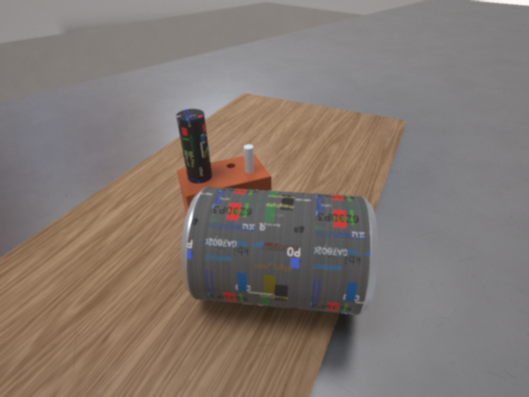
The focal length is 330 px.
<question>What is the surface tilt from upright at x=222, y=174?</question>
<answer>90 deg</answer>
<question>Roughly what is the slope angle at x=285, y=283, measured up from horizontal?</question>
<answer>75 deg</answer>
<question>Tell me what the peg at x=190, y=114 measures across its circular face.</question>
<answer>0.8 inches</answer>
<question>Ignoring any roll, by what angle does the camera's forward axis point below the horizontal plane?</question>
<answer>38 deg</answer>
